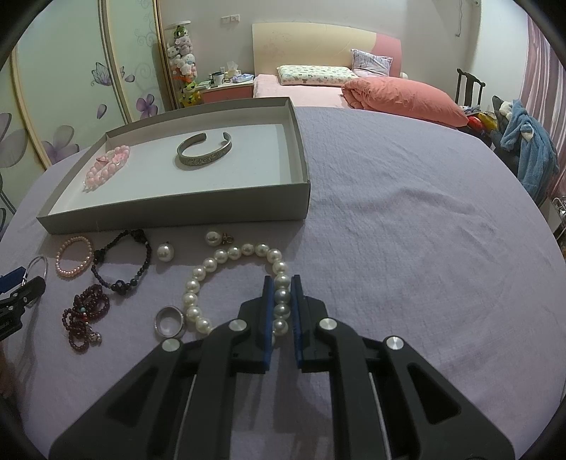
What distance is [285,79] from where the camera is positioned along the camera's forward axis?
138.8 cm

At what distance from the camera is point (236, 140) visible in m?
0.247

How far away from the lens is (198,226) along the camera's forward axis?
0.527 feet

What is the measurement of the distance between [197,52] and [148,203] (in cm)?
224.1

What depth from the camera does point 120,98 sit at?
972 millimetres

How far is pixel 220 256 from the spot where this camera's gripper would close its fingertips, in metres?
0.047

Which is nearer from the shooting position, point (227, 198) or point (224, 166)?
point (227, 198)

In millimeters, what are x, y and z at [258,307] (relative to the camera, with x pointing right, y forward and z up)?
(-10, 88, -33)

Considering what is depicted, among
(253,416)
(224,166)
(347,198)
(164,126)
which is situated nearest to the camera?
(253,416)

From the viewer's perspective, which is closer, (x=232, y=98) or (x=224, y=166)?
(x=224, y=166)

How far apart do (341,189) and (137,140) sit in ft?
1.056

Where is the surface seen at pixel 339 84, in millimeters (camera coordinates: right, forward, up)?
(459, 1402, 1167)

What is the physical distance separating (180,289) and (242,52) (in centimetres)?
221.9

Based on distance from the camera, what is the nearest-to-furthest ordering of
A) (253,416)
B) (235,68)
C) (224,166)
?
(253,416) < (224,166) < (235,68)

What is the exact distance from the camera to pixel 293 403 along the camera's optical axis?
8.6 centimetres

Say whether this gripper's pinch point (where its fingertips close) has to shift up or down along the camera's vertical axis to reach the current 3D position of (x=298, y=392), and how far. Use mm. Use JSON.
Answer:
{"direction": "down", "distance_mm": 47}

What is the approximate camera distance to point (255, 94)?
135.1cm

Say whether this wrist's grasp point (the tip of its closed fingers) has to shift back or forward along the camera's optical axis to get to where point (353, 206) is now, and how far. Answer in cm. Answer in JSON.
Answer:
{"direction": "forward", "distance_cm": 4.3}

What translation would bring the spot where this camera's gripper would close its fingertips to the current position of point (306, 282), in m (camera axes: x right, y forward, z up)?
(0.014, 0.002, 0.005)

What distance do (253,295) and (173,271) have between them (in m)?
0.060

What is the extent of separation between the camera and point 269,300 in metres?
0.093

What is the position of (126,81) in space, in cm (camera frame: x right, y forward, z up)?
(-111.2, 96.2, 106.3)

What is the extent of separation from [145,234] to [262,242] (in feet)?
0.334

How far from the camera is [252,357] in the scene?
61 mm

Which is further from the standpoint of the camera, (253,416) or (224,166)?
(224,166)

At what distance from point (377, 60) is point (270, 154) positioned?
2167mm

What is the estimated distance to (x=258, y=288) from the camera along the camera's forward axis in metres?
0.129
